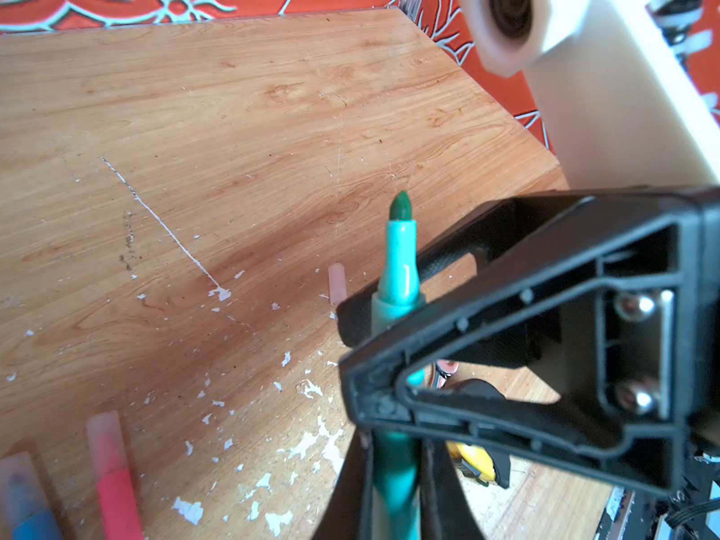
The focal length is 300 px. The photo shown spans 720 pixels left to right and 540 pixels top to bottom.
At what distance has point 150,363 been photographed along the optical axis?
0.800 feet

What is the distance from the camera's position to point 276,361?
260mm

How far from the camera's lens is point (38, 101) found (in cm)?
32.7

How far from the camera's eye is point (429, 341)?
2.88 inches

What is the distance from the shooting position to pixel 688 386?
0.206ft

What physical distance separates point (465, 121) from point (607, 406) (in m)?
0.50

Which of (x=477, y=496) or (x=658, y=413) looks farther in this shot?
(x=477, y=496)

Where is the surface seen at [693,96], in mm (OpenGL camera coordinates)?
(87, 42, -68)

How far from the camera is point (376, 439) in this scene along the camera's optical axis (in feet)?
0.27

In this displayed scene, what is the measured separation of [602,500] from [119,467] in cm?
37.5

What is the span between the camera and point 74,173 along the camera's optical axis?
11.82 inches

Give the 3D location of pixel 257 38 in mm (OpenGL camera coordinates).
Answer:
(-147, 317, -452)

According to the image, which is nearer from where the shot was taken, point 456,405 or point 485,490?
point 456,405

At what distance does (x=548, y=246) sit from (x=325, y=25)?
592mm

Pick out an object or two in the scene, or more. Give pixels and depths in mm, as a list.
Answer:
- green pen (399, 261): 78 mm

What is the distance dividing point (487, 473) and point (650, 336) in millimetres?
208

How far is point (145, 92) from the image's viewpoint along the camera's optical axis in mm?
360

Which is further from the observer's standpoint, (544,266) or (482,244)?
(482,244)
